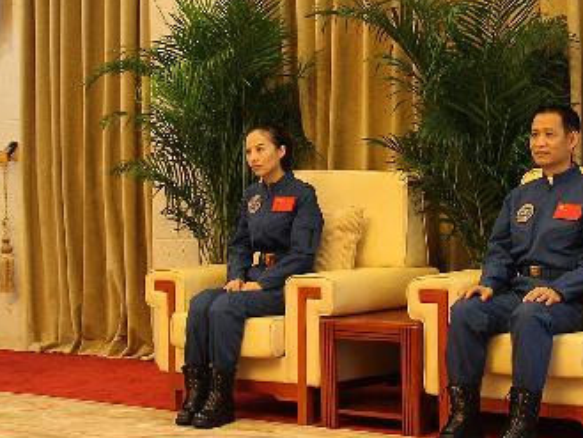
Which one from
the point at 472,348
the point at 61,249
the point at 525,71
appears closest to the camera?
the point at 472,348

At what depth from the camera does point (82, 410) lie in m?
6.14

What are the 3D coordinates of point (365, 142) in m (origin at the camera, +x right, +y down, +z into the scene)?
(0.36, -0.36, 6.84)

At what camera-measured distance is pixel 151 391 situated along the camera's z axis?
668 centimetres

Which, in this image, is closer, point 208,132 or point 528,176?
point 528,176

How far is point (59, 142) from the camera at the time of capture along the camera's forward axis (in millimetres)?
8313

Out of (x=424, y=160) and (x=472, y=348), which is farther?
(x=424, y=160)

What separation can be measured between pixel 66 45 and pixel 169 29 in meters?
0.81

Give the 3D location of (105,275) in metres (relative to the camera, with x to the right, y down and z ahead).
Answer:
(-1.04, 0.32, 8.20)

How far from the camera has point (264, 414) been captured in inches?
235

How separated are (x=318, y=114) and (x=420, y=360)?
204 centimetres

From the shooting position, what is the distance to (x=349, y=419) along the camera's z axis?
224 inches

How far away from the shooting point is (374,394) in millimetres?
6283

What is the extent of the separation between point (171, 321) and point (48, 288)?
2549 mm

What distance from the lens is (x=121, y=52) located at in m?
8.00

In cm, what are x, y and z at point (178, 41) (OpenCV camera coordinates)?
(-54, -85, 690)

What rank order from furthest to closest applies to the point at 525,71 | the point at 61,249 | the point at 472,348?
1. the point at 61,249
2. the point at 525,71
3. the point at 472,348

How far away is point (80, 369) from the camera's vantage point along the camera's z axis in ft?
24.8

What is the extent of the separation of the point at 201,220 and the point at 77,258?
4.54 ft

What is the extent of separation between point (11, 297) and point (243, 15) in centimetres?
274

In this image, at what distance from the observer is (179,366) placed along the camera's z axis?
5970mm

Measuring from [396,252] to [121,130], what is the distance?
2376 millimetres

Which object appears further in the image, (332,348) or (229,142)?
(229,142)
